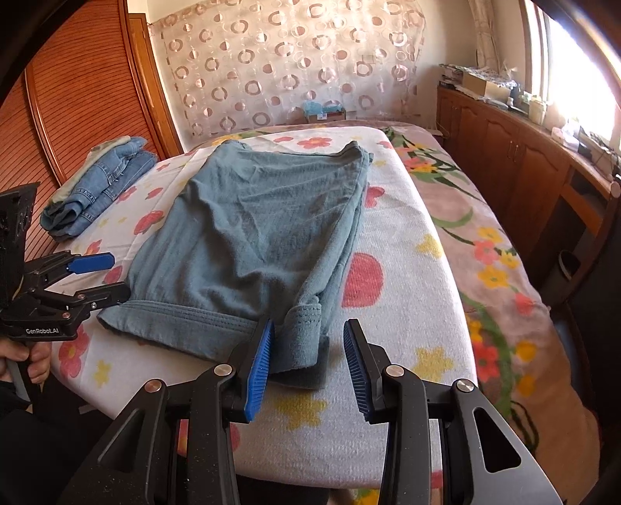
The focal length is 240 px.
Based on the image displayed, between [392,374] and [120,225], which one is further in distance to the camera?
[120,225]

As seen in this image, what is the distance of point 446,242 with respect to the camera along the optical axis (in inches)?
20.24

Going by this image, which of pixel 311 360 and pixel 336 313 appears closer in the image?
pixel 311 360

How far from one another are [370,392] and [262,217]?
0.190 m

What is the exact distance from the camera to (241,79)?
5.051 feet

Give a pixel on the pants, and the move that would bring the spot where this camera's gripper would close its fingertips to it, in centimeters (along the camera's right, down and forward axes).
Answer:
(252,233), offset (-5.2, -6.6, 8.3)

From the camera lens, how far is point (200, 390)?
0.216ft

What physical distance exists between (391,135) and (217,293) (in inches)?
49.98

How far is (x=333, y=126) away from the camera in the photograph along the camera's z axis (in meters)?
1.251

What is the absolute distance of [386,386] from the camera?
7.4 centimetres

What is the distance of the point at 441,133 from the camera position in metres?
1.596

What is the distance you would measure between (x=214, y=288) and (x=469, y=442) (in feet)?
0.580

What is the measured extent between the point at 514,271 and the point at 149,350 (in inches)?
26.31

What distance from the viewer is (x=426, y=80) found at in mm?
1405

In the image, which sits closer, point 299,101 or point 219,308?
point 219,308

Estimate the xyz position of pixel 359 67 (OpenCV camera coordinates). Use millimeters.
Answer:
(398, -1597, 1428)

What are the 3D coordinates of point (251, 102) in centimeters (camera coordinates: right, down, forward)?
(-49.8, -141.7, 170.9)

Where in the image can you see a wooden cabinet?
(505,155)

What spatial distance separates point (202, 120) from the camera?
1.811 meters
